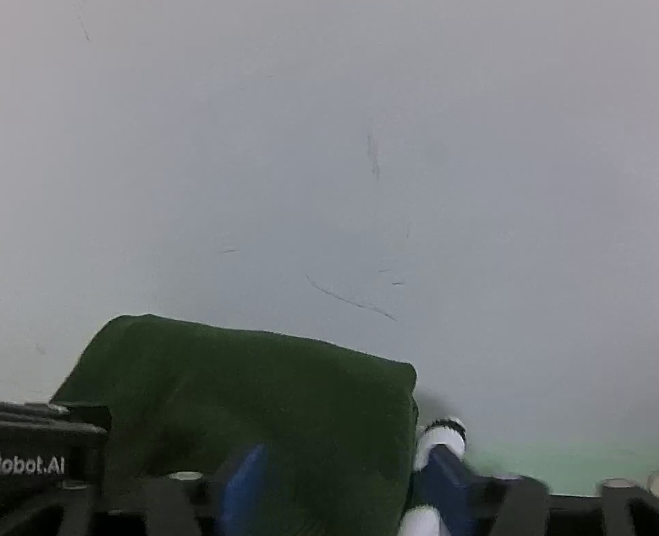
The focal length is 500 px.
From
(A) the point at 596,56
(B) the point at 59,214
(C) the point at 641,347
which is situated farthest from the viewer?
(B) the point at 59,214

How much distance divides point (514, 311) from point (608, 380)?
0.104 metres

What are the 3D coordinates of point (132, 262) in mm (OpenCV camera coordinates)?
(-160, -7, 394)

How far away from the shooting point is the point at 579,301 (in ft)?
1.113

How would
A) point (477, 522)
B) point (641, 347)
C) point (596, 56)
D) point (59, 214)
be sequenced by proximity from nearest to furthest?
point (477, 522) < point (596, 56) < point (641, 347) < point (59, 214)

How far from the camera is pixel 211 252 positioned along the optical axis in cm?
37.9

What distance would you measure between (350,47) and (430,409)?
27.8cm

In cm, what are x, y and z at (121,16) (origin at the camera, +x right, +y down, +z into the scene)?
(-15.5, -19.1, 32.7)

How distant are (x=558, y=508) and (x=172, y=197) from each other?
0.346 m

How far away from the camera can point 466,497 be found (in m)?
0.088

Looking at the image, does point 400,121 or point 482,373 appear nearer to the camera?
point 400,121

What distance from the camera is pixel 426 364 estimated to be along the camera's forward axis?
1.245ft

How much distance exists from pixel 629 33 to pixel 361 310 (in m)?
0.277

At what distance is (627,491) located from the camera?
76 millimetres

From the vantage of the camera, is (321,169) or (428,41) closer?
(428,41)

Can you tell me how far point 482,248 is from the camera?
34.1 centimetres

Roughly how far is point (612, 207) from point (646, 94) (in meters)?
0.084

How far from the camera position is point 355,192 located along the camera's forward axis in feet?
1.130

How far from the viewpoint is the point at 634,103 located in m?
0.285

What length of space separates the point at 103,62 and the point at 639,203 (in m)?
0.402

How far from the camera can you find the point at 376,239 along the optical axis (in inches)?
13.90

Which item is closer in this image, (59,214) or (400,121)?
(400,121)

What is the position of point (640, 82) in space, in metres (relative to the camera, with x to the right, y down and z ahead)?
(0.204, -0.130, 0.279)
